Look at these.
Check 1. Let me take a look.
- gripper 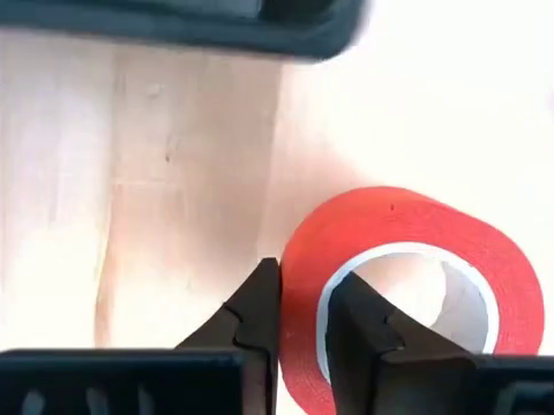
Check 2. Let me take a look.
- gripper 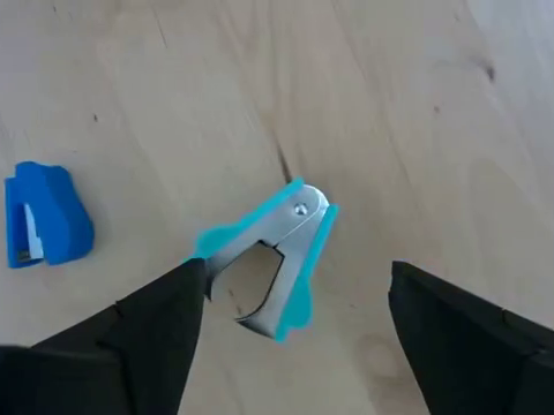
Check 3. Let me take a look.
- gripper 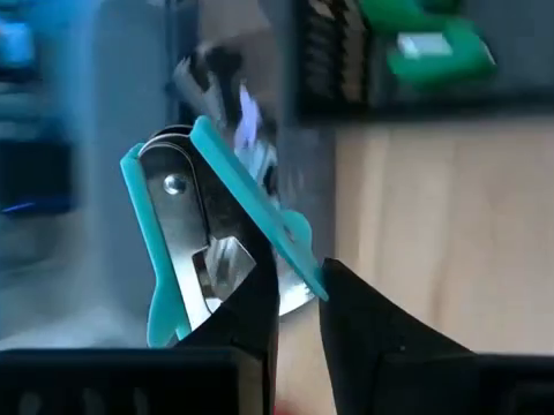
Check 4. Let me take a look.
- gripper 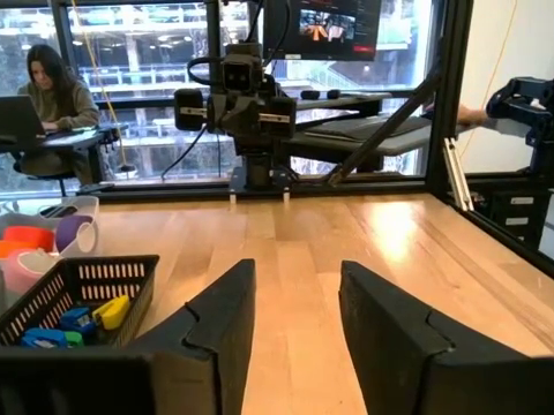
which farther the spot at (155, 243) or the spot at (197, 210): the spot at (197, 210)
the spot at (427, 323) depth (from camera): 69 mm
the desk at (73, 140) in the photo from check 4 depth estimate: 1949 mm
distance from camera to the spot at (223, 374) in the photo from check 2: 148 mm
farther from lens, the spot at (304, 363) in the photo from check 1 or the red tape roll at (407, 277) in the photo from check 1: the red tape roll at (407, 277) in the photo from check 1
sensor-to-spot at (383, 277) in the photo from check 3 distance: 210 mm
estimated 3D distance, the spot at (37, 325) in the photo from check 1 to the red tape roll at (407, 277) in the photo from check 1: 130 mm
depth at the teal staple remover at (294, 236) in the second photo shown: 131 mm
